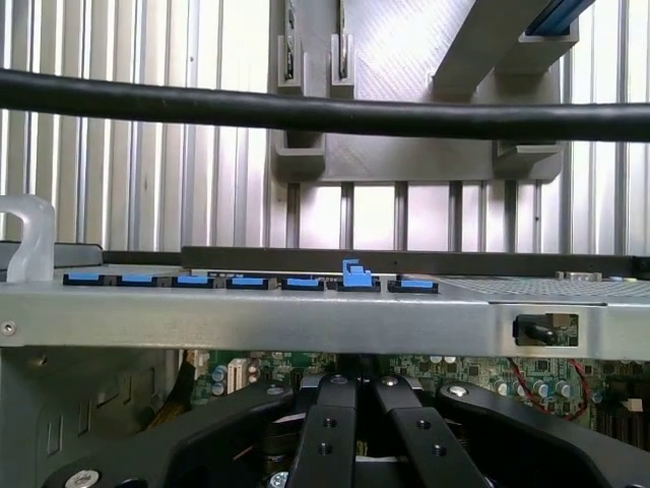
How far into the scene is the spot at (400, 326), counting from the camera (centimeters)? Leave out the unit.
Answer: 12
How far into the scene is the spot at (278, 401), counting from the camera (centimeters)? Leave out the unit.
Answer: 10
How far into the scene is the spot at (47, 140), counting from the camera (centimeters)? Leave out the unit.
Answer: 30
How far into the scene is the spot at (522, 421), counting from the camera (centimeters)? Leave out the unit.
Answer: 9
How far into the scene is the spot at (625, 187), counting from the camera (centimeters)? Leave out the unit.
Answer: 29
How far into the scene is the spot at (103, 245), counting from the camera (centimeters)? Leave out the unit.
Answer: 29
